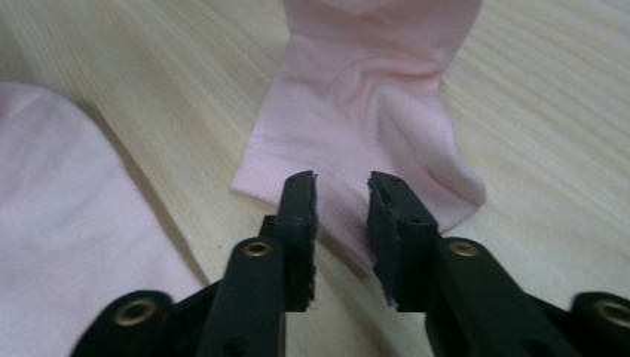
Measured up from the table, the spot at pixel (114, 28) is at 0 millimetres.
